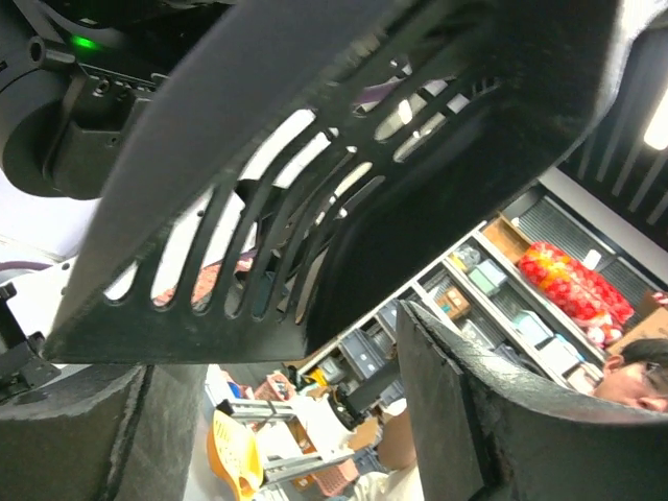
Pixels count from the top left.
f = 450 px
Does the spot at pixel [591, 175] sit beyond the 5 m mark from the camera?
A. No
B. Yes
A. No
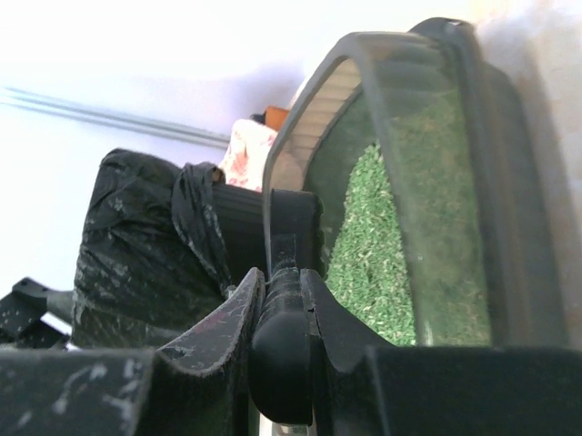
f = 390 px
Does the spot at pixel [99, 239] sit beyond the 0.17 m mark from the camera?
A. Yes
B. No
A. Yes
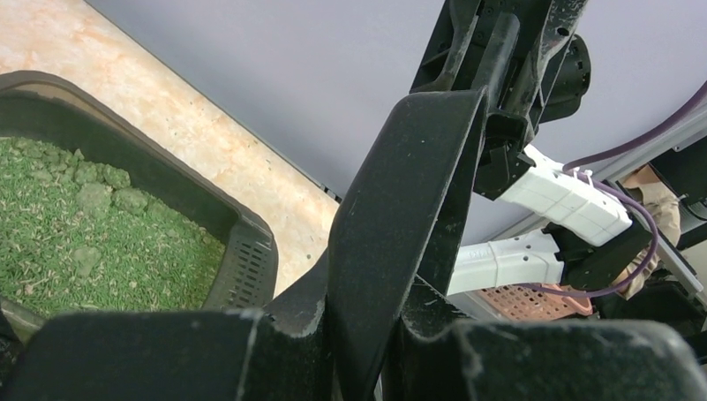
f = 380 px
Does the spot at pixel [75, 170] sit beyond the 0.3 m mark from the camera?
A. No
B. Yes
B. Yes
